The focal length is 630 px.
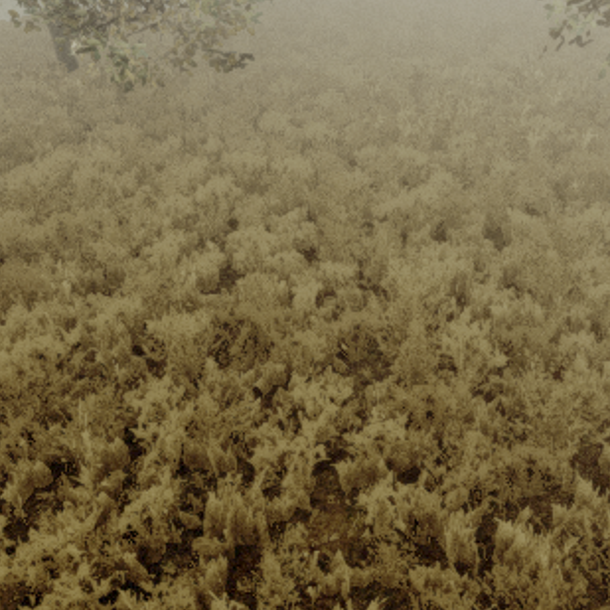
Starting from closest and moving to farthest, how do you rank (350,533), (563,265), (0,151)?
(350,533), (563,265), (0,151)

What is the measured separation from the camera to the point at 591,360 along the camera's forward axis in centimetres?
567

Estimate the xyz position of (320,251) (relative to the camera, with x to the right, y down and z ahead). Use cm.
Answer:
(21, -65, 728)

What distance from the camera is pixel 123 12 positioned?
31.2 feet

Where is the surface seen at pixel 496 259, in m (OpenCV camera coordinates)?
(2.12, -0.52, 6.79)

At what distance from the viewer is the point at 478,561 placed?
13.4ft

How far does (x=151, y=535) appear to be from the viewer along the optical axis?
452 cm

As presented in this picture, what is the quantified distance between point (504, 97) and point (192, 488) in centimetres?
984

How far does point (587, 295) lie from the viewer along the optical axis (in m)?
6.19

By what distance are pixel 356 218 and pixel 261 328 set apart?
9.31ft

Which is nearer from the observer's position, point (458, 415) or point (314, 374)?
point (458, 415)

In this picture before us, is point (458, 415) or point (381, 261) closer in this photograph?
point (458, 415)

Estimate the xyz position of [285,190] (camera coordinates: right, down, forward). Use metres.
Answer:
(-0.25, -1.61, 8.59)

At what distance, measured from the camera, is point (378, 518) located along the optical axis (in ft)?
15.0

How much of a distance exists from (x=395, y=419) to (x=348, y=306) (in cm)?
184

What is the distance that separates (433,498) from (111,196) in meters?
6.20

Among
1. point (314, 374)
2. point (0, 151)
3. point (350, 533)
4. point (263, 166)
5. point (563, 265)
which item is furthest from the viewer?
point (0, 151)

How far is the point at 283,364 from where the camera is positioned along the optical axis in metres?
5.96

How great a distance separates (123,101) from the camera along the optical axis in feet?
39.7

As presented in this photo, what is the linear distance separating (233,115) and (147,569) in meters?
8.29

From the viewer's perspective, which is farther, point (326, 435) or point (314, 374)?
point (314, 374)

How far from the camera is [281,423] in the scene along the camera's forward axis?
5.58 m

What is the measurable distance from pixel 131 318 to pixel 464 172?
542 cm
